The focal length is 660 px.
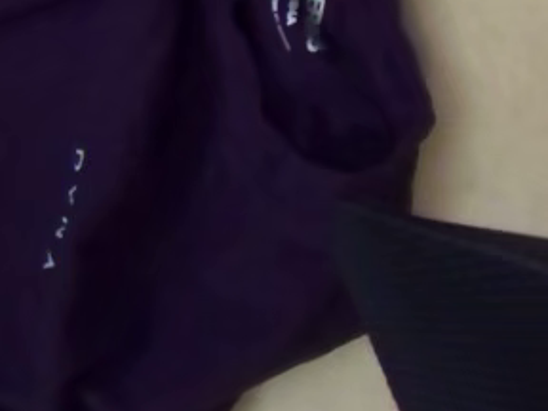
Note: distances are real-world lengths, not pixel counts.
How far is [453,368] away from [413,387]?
0.038ft

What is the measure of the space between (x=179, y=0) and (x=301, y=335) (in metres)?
0.14

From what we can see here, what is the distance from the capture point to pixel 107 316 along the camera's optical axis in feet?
0.87

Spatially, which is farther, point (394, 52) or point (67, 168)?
point (67, 168)

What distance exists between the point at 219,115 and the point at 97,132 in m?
0.05

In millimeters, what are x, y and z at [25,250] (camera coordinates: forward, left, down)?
(307, 120, 25)

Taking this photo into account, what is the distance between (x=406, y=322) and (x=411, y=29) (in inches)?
7.38

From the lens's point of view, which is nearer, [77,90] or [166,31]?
[166,31]

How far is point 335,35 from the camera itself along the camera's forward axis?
0.25 metres

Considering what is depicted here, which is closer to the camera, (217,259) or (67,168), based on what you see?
(217,259)

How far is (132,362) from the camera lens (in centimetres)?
26.2

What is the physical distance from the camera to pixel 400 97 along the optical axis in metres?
0.24

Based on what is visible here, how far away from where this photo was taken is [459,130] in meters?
0.25

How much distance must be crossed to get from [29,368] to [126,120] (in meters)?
0.12

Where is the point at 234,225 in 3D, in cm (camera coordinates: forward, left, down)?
(26.1, 1.5, 0.8)

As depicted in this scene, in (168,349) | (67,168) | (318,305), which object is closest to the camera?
(318,305)

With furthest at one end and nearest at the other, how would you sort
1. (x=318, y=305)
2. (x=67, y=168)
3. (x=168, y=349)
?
(x=67, y=168)
(x=168, y=349)
(x=318, y=305)

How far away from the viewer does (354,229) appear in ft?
0.35

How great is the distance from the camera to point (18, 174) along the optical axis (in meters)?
0.31

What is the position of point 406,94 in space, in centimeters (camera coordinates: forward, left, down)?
(24.3, -5.1, -4.0)

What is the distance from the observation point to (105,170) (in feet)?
0.88

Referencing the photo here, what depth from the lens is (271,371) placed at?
24.3 cm

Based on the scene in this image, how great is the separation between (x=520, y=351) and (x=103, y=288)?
0.718ft
